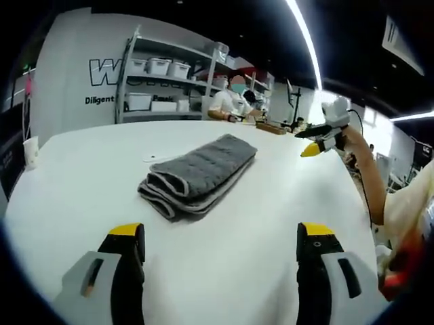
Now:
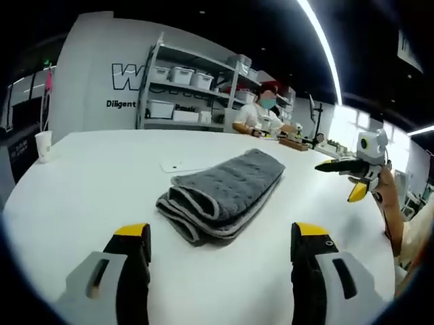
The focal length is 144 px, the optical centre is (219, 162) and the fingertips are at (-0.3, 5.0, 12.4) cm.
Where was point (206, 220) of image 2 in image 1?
[179, 198]
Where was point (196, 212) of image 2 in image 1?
[171, 192]
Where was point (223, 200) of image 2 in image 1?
[192, 180]
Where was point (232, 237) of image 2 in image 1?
[204, 212]
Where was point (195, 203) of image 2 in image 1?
[169, 184]
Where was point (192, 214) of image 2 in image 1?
[168, 194]
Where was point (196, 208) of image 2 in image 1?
[171, 188]
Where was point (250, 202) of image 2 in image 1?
[219, 181]
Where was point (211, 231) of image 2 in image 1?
[185, 208]
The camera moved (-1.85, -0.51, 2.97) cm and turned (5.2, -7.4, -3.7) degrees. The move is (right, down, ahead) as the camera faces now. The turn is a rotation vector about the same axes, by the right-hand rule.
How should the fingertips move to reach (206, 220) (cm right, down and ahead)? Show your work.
In image 1: (179, 198)
Lens distortion: too large to triangulate
Estimated depth: about 16.4 cm
Right of the camera: about -1.6 cm
Down from the camera: about 7.0 cm
Offset = (right, down, depth) - fingertips = (-1.6, 7.0, 16.4) - (-0.3, 5.0, 12.4) = (-1.3, 2.0, 4.0) cm
Between the fingers? no
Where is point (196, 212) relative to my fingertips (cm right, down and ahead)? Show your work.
In image 1: (171, 192)
Lens distortion: too large to triangulate
Estimated depth: about 17.1 cm
Right of the camera: about -2.9 cm
Down from the camera: about 6.2 cm
Offset = (right, down, depth) - fingertips = (-2.9, 6.2, 17.1) - (-0.3, 5.0, 12.4) = (-2.6, 1.2, 4.7) cm
Between the fingers? no
